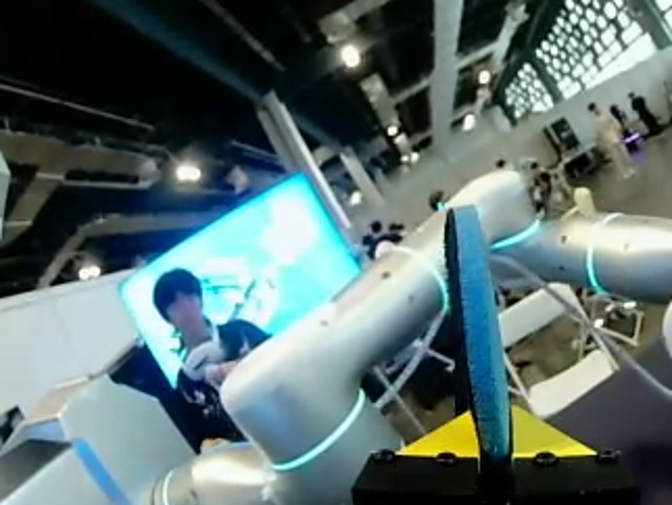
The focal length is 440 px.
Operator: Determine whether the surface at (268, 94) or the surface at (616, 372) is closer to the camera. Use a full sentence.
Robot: Between the surface at (616, 372) and the surface at (268, 94), the nearer to the camera turns out to be the surface at (616, 372).
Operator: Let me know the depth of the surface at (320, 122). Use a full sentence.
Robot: The camera sees the surface at (320, 122) at a depth of 779 cm.
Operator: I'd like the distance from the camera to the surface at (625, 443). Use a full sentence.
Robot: The range from the camera to the surface at (625, 443) is 66 cm.
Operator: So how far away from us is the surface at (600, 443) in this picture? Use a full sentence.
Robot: The surface at (600, 443) appears at a camera distance of 71 cm.
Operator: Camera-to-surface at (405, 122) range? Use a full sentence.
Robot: Seen from the camera, the surface at (405, 122) lies at a depth of 765 cm.
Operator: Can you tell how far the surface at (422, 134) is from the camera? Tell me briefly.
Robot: The surface at (422, 134) is at a depth of 759 cm.
